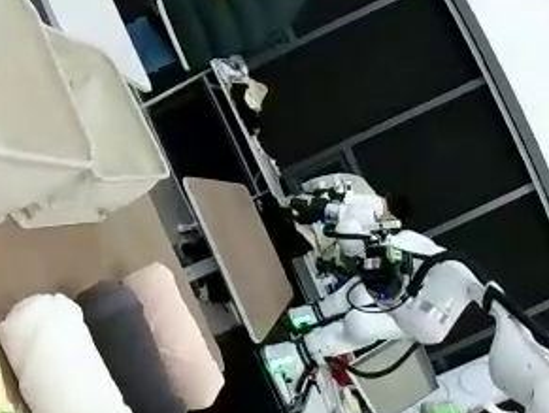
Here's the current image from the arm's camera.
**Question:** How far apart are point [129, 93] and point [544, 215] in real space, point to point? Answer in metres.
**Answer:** 3.771

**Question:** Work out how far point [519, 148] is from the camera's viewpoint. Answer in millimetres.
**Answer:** 4184

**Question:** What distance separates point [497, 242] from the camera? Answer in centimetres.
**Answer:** 427.7

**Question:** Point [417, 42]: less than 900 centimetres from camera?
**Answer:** Yes.

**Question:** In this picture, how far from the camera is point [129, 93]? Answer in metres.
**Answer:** 0.994

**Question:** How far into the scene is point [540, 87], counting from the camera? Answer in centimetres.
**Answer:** 402.1

